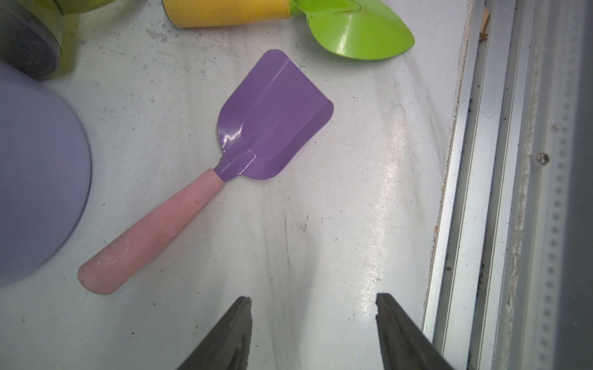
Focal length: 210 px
The gap between the jaw tips and the purple trowel at pixel (273, 117) is about 12.7 cm.
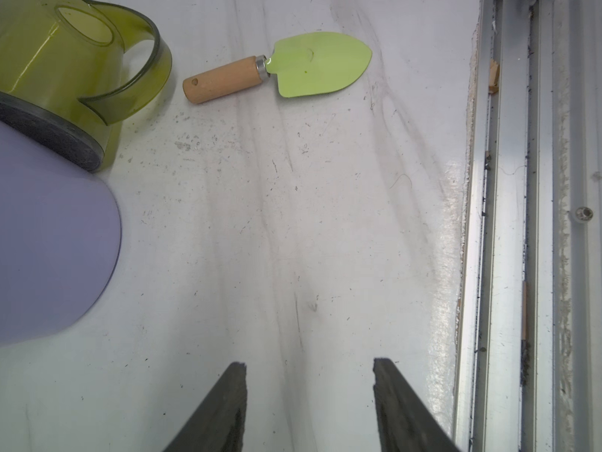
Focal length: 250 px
The gap between the jaw tips and the olive watering can at pixel (25, 59) is about 27.9 cm.
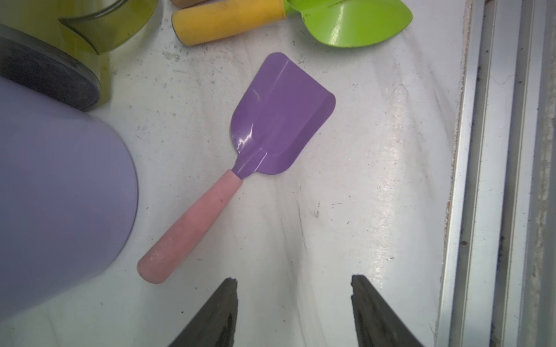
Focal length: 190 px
The gap between the jaw tips and the purple trowel at pixel (279, 120) is about 12.2 cm.
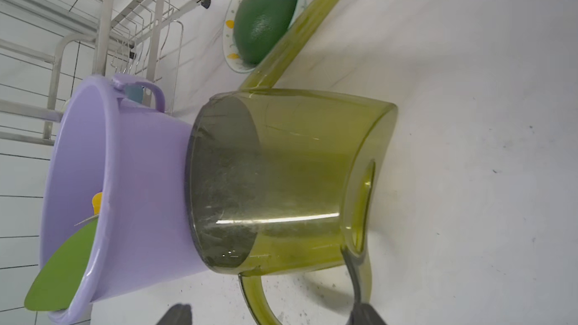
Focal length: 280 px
The gap between the jaw tips and the olive watering can at pixel (292, 177) is about 11.4 cm.
